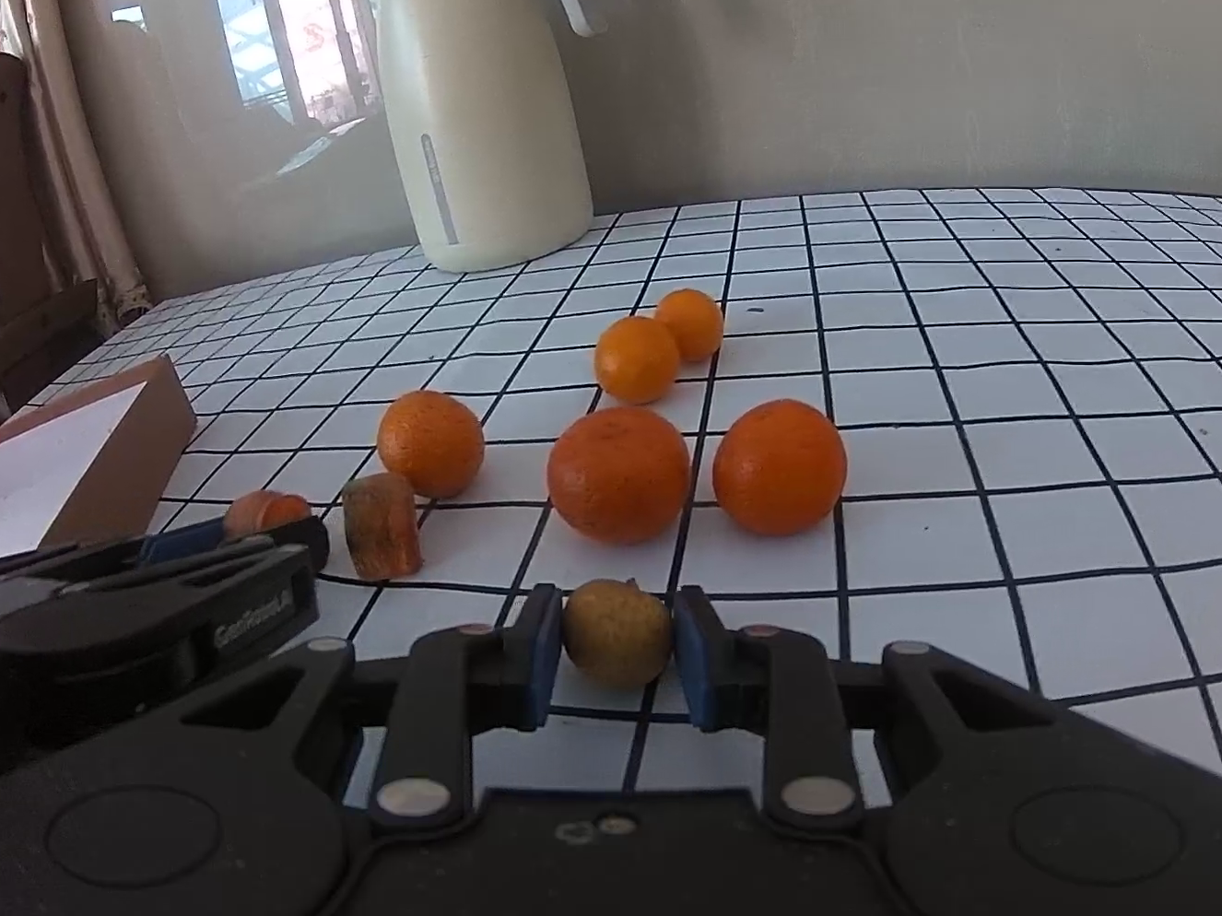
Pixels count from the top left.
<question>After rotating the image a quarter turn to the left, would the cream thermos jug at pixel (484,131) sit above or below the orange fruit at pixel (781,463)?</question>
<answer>below</answer>
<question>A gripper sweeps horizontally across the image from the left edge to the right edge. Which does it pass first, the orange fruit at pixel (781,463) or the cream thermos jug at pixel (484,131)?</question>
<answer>the cream thermos jug</answer>
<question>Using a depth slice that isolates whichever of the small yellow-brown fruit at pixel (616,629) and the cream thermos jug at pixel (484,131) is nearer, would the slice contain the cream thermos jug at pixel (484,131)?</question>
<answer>no</answer>
